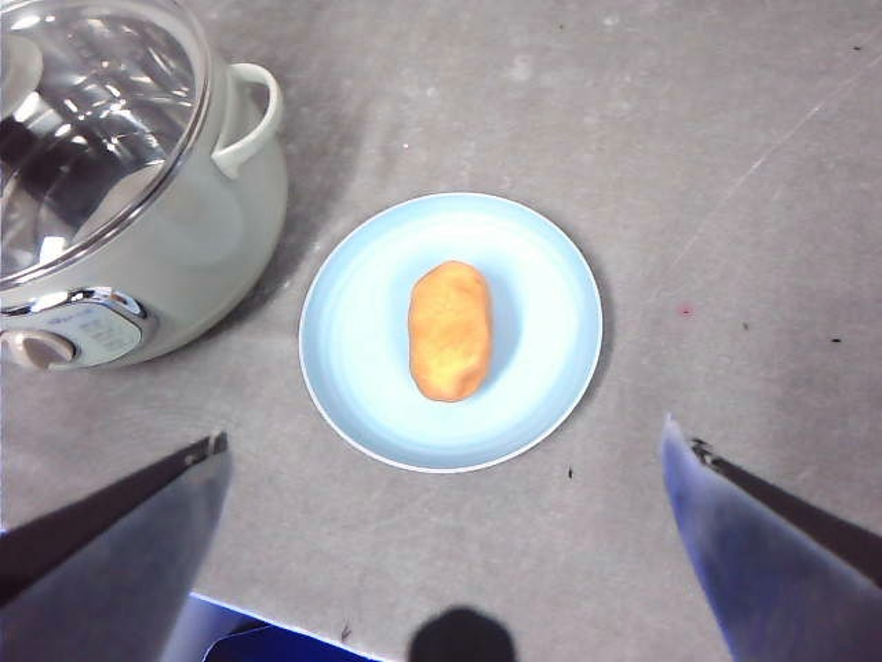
If the goal is clearance from the plate at [543, 288], is the correct sideways move for the gripper right or left? left
what's the camera-frame offset from the plate at [543, 288] to the potato at [448, 320] (left/right, up/down, forward/back)? Give it in centimeters. Positive means left and down and forward. (+6.5, +2.2, -5.5)
